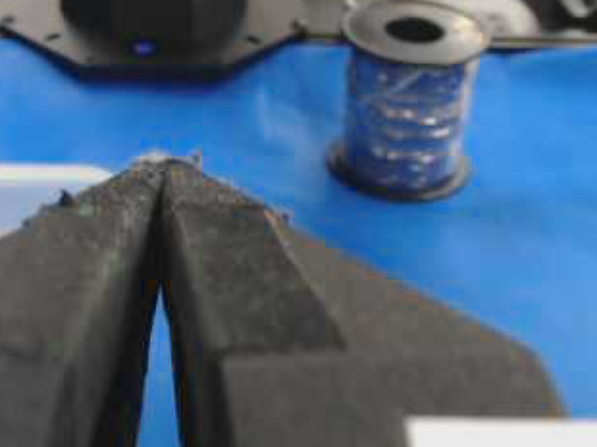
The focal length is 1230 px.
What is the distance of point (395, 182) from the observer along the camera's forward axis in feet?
2.062

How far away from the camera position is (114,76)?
708 millimetres

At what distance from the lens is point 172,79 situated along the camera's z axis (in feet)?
2.340

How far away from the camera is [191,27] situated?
723 mm

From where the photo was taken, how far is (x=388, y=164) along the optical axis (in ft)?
2.045
